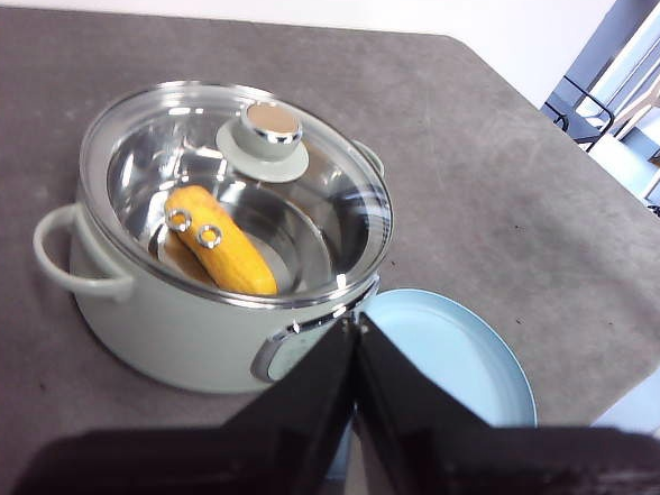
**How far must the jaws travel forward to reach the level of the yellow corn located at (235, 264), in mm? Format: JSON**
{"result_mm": 244}

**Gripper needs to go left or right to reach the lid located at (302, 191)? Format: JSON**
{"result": "left"}

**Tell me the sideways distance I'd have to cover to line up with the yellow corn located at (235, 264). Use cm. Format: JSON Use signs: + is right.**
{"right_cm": -9.2}

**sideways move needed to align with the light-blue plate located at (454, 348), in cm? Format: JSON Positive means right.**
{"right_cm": 10.4}

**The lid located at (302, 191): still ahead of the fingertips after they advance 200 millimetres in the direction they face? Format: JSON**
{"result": true}

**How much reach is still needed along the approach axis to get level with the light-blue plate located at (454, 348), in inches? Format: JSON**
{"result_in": 13.4}

